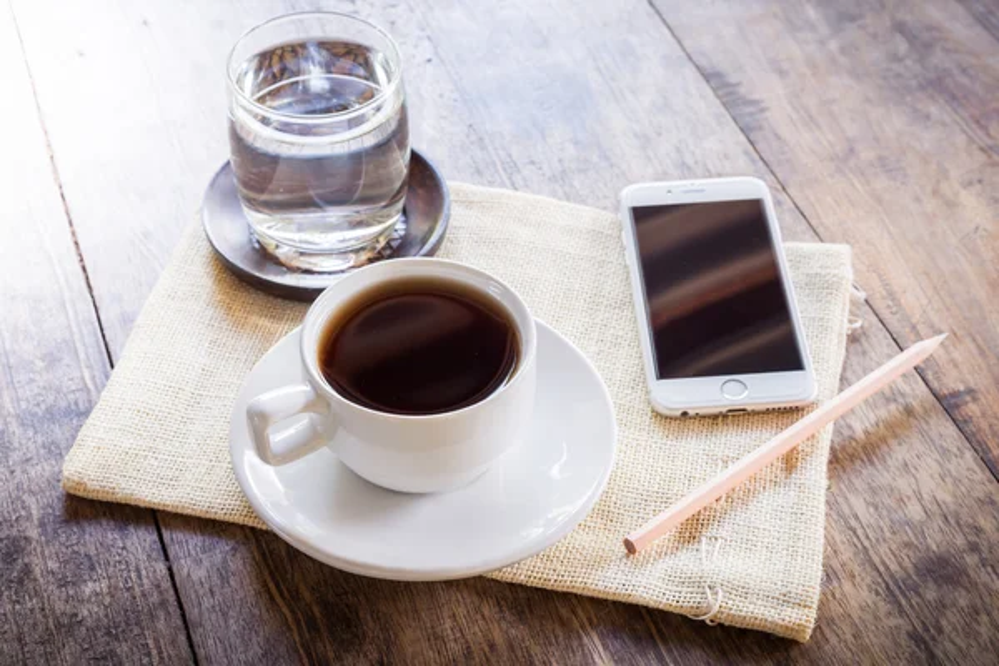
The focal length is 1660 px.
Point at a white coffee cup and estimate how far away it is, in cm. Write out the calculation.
Pixel: (390, 432)
Edges: (250, 432), (533, 372)
Apparent size = √((533 - 250)² + (432 - 372)²) = 289 px
Actual size ≈ 10.6 cm
Depth = focal length × actual size / apparent size = 1660 × 10.6 / 289 = 60.9 cm
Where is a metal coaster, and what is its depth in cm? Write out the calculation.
Pixel: (308, 283)
Edges: (212, 243), (448, 217)
Apparent size = √((448 - 212)² + (243 - 217)²) = 237 px
Actual size ≈ 10.6 cm
Depth = focal length × actual size / apparent size = 1660 × 10.6 / 237 = 74.2 cm
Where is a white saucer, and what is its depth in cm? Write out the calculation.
Pixel: (440, 518)
Edges: (253, 505), (613, 462)
Apparent size = √((613 - 253)² + (505 - 462)²) = 363 px
Actual size ≈ 13.7 cm
Depth = focal length × actual size / apparent size = 1660 × 13.7 / 363 = 62.7 cm
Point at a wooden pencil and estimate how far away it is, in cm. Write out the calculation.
Pixel: (778, 447)
Edges: (625, 546), (944, 333)
Apparent size = √((944 - 625)² + (546 - 333)²) = 384 px
Actual size ≈ 15.5 cm
Depth = focal length × actual size / apparent size = 1660 × 15.5 / 384 = 67.0 cm
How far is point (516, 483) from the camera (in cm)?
63.5
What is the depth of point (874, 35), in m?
0.873
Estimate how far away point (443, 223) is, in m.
0.745
